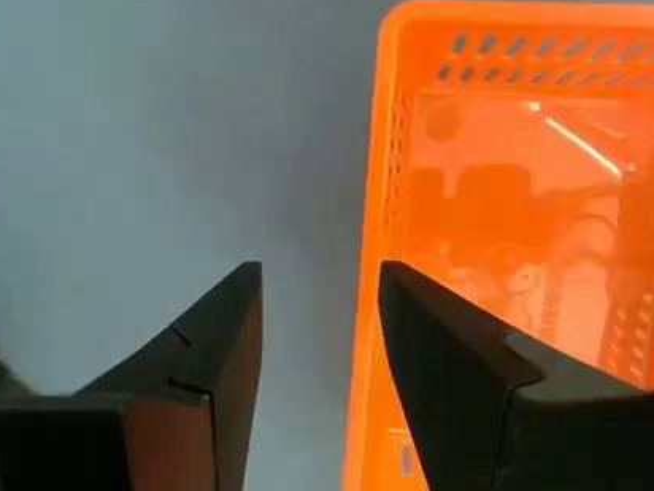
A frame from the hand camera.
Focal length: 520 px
Query: In the photo, does the orange basket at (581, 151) appear to the left of the hand? Answer yes or no.
Result: no
Query: Moving forward 10 cm along where it's aimed, does the hand stay short of the orange basket? Answer yes or no.
Result: no
